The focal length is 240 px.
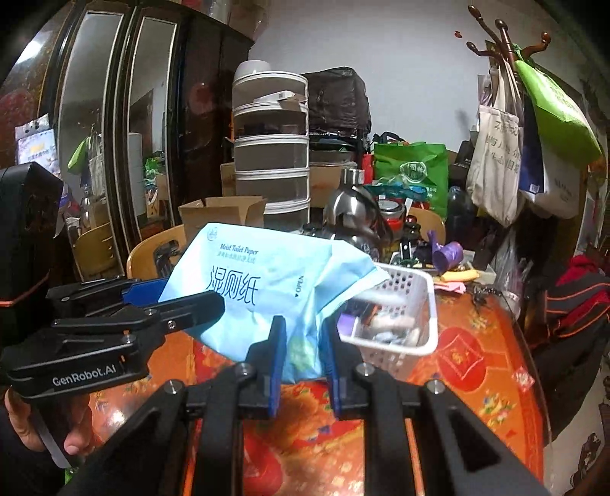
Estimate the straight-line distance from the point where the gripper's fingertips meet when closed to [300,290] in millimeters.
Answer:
21

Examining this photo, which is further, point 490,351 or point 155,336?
point 490,351

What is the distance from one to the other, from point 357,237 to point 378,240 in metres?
0.06

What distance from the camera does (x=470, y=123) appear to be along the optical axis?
3.175ft

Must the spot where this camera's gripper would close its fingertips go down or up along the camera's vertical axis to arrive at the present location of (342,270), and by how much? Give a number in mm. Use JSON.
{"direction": "up", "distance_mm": 32}

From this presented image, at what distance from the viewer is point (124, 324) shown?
7.4 centimetres

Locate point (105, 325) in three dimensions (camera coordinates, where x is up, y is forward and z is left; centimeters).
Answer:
(-2.6, 6.7, 8.0)

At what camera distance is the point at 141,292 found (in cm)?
14.1

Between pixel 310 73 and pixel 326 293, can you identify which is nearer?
pixel 326 293

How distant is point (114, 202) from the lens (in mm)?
695

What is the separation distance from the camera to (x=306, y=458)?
0.21 m

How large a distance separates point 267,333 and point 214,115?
4.599 feet

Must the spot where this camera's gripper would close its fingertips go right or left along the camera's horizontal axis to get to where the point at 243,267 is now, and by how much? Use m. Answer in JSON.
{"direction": "left", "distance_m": 0.039}

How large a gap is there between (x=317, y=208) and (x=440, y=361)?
909mm

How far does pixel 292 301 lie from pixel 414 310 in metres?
0.34

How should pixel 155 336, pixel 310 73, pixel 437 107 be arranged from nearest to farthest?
pixel 155 336 < pixel 310 73 < pixel 437 107

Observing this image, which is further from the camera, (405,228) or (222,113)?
(222,113)

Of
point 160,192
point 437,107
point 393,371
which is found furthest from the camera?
point 160,192

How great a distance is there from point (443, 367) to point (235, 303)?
381mm

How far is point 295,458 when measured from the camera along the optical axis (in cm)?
21.6

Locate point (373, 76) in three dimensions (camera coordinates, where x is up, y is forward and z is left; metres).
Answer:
(1.159, 1.067, -0.446)

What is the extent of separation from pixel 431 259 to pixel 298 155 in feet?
1.64

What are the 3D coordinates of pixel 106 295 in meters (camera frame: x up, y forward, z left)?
(-0.023, 0.121, 0.137)

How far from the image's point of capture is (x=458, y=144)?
105.5 centimetres

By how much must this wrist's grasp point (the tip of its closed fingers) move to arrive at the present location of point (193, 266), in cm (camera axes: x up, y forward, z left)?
(3.3, 3.2, 8.2)

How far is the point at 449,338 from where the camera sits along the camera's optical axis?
389 millimetres

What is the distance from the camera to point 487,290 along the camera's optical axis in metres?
0.51
